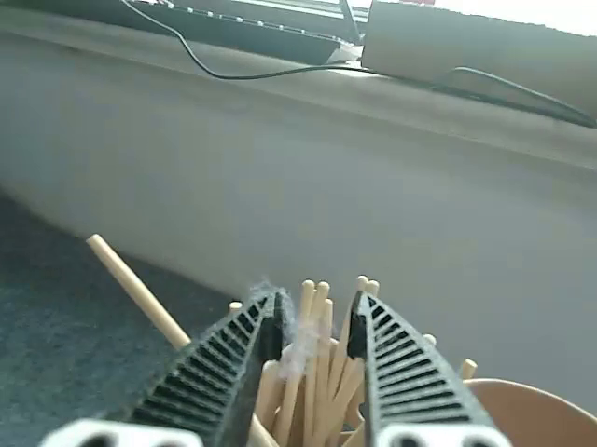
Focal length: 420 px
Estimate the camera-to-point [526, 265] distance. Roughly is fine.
About 360 mm.

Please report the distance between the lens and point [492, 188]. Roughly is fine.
About 346 mm.

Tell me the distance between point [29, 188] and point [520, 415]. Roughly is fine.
About 611 mm.

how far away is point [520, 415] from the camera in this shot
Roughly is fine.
About 158 mm.

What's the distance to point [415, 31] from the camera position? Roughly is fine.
About 308 mm.

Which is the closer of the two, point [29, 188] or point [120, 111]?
Point [120, 111].

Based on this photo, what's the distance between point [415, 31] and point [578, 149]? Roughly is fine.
About 142 mm.

